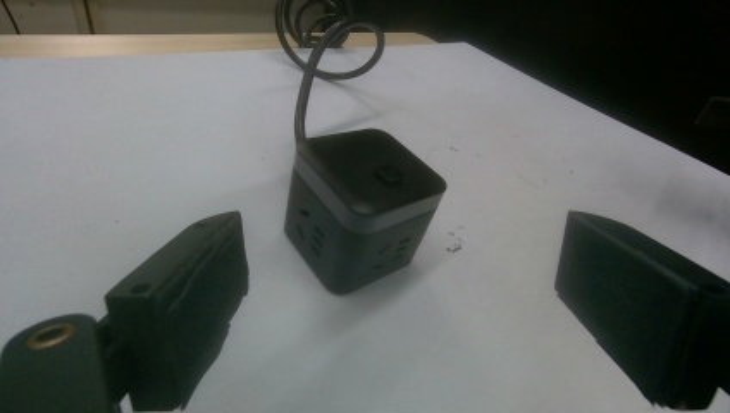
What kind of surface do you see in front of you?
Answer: It is a flat, white surface with a few small dark marks on it.
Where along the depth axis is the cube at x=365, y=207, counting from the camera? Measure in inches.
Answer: Estimated at 6.2 inches.
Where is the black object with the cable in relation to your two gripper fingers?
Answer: It is between your two gripper fingers, a bit farther ahead of them.
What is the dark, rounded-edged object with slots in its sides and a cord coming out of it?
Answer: It is a cube-shaped power strip with outlet sockets on its sides.
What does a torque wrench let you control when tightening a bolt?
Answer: How much torque is applied
